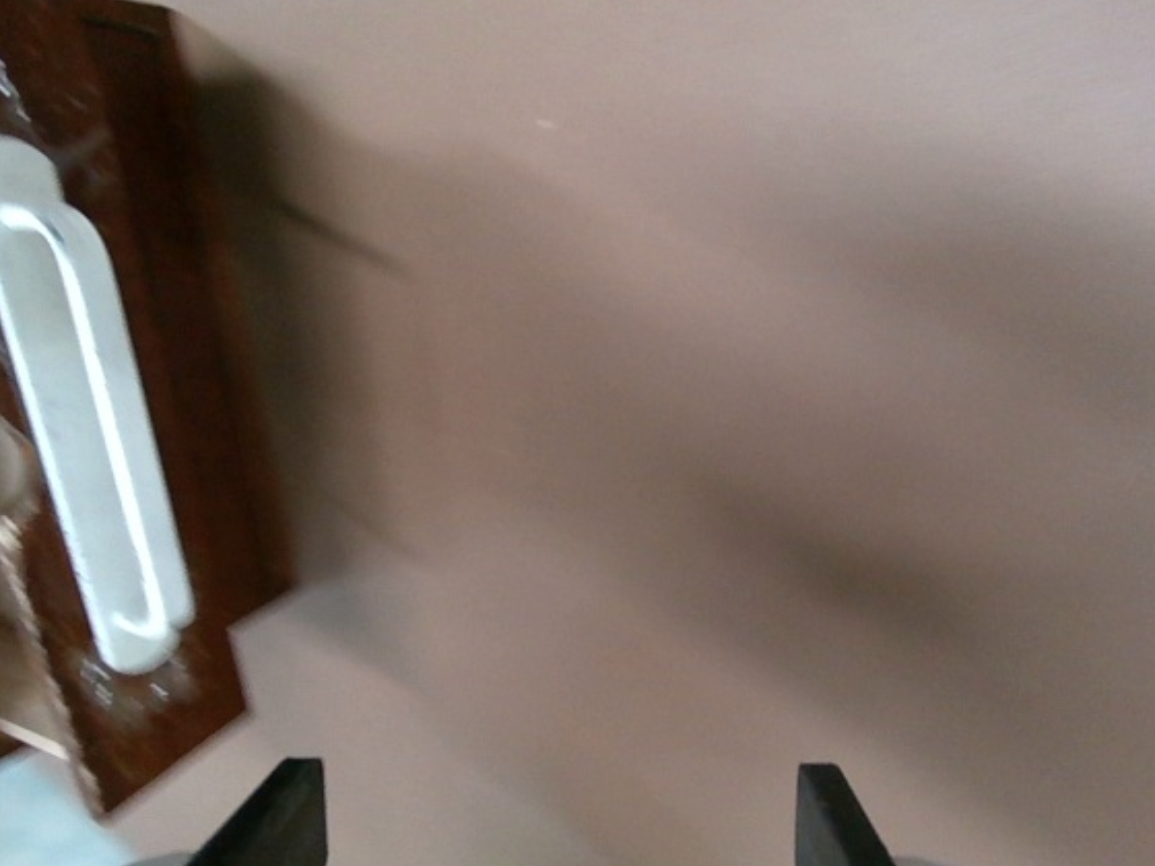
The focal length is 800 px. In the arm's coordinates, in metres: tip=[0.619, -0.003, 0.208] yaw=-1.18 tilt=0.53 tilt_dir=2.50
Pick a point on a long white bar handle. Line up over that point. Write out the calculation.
Long white bar handle: at (73, 405)
Going straight down, the gripper lands at: (806, 412)
Error right in the image ≈ -0.260 m
Error up in the image ≈ 0.013 m
Image right, in the arm's axes = (cos(yaw), sin(yaw)) = (cos(-1.18), sin(-1.18)) = (0.381, -0.925)
Image up, in the arm's axes = (-sin(yaw), cos(yaw)) = (0.925, 0.381)
Move = error right × image right + error up × image up = -0.260 × (0.381, -0.925) + 0.013 × (0.925, 0.381) = (-0.087, 0.245) m
New position = tip + move = (0.619, -0.003) + (-0.087, 0.245) = (0.532, 0.242) m
Distance to move = √((-0.087)² + 0.245²) = 0.260 m
Lined up to begin with (within 0.02 m)? 0.260 ≥ 0.02, so no
